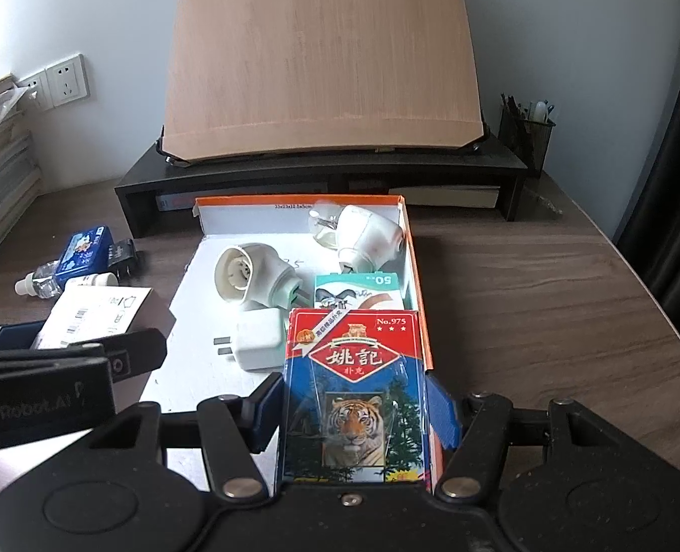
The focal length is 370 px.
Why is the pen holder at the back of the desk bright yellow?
It isn't yellow; it's black.
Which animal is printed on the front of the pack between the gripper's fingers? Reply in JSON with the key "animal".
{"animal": "tiger"}
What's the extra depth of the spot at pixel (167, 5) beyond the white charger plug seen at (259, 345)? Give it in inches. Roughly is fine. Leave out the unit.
6
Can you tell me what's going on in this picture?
A black robotic gripper holds a red and blue pack of playing cards over a shallow box of white plugs and sockets on a dark wooden desk.
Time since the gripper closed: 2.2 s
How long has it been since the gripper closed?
2.2 s
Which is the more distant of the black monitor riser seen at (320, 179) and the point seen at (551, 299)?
black monitor riser
